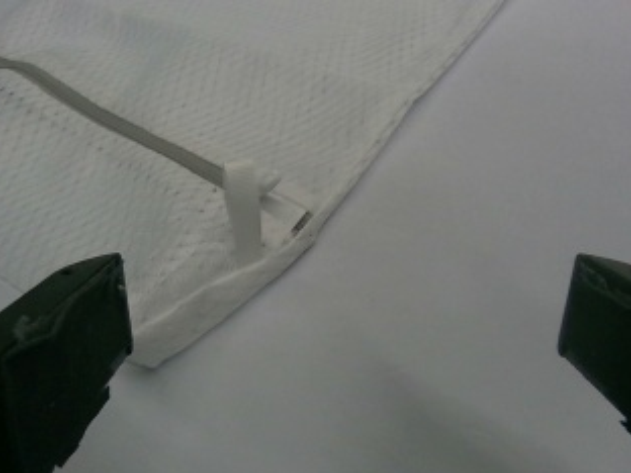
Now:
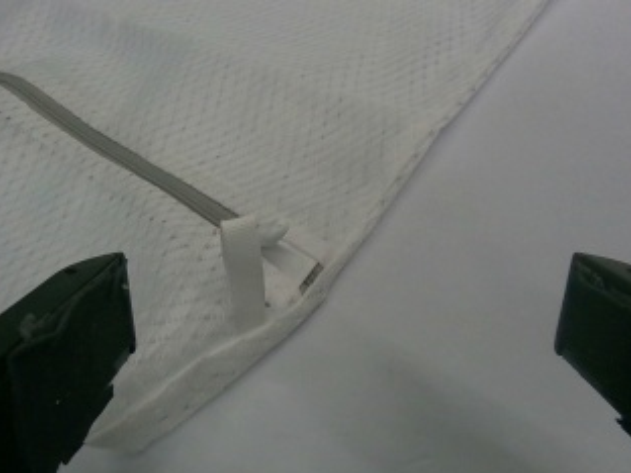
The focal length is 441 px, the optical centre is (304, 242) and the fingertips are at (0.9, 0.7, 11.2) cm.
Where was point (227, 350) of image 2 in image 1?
[229, 281]
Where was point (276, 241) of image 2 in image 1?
[270, 191]
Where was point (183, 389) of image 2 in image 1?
[191, 311]
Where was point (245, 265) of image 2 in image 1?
[245, 204]
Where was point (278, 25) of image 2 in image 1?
[267, 15]
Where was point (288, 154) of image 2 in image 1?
[279, 124]
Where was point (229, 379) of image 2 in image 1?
[231, 307]
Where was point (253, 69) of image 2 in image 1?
[246, 53]
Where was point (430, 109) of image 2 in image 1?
[406, 83]
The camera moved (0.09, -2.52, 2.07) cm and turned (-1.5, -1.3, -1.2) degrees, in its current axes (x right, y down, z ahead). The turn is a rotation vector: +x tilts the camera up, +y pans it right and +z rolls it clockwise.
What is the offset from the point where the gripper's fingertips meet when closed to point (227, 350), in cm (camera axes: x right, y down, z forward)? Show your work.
In image 1: (229, 281)
Lens distortion: small
Corrected for the turn = (229, 281) rotated by (1.5, 1.3, 1.2) degrees = (239, 268)
Shift in y = 268 - 350 = -82 px
Pixels from centre = 268 - 242 = 26 px
Depth = (focal length · move down - pixels from centre · move ahead) / shift = (441 · (-2.52) - 26 · 2.07) / (-82) = (-1111.32 - 53.82) / (-82) = -1165.14 / (-82) = 14.2 cm
Right of the camera = (x - centre x) · depth / focal length = (227 - 304) · 14.2 / 441 = -2.5 cm
Down from the camera = (y - centre y) · depth / focal length = (350 - 242) · 14.2 / 441 = 3.5 cm
From the fingertips = (right, down, depth) - fingertips = (-2.5, 3.5, 14.2) - (0.9, 0.7, 11.2) = (-3.4, 2.8, 3.0) cm
Would the fingertips close on that exact spot? no
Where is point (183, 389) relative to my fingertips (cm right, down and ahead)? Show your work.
In image 1: (191, 311)
Lens distortion: small
Corrected for the turn = (191, 311) rotated by (1.5, 1.3, 1.2) degrees = (201, 297)
Shift in y = 297 - 389 = -92 px
Pixels from centre = 297 - 242 = 55 px
Depth = (focal length · move down - pixels from centre · move ahead) / shift = (441 · (-2.52) - 55 · 2.07) / (-92) = (-1111.32 - 113.85) / (-92) = -1225.17 / (-92) = 13.3 cm
Right of the camera = (x - centre x) · depth / focal length = (183 - 304) · 13.3 / 441 = -3.6 cm
Down from the camera = (y - centre y) · depth / focal length = (389 - 242) · 13.3 / 441 = 4.4 cm
From the fingertips = (right, down, depth) - fingertips = (-3.6, 4.4, 13.3) - (0.9, 0.7, 11.2) = (-4.5, 3.7, 2.1) cm
Would the fingertips close on that exact spot? no
